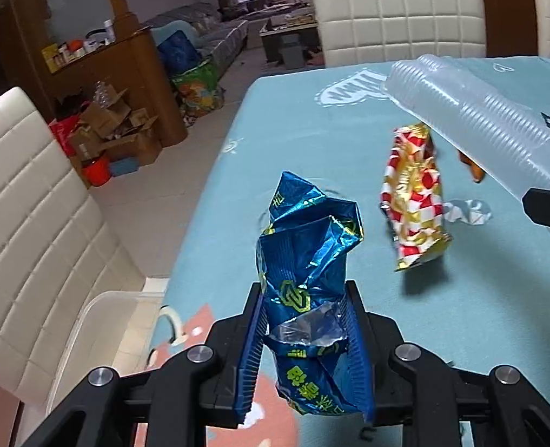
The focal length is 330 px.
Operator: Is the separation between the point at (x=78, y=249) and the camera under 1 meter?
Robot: Yep
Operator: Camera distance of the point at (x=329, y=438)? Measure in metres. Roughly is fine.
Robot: 0.16 meters
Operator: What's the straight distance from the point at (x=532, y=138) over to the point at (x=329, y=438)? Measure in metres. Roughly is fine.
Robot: 0.19 meters
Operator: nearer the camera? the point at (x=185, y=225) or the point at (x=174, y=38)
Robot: The point at (x=185, y=225)
